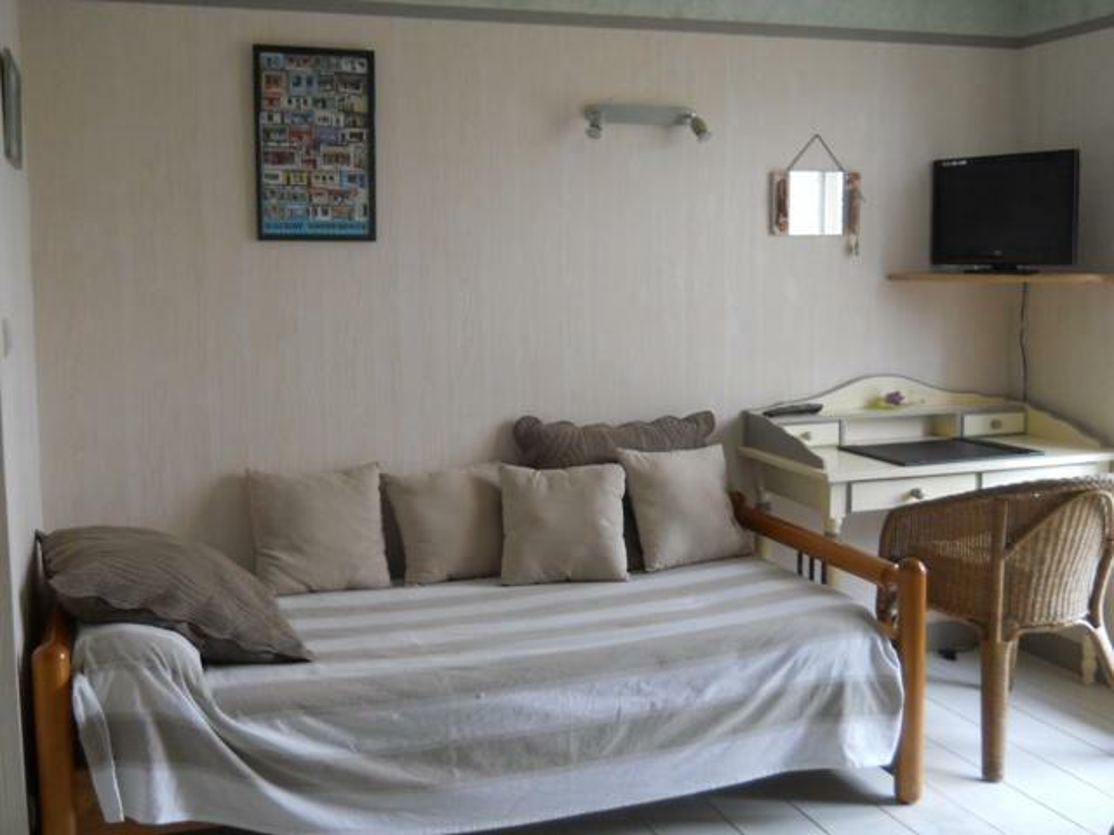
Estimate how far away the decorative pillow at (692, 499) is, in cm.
372.0
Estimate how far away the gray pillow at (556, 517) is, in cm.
355.0
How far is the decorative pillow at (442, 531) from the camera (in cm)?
358.0
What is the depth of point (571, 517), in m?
3.485
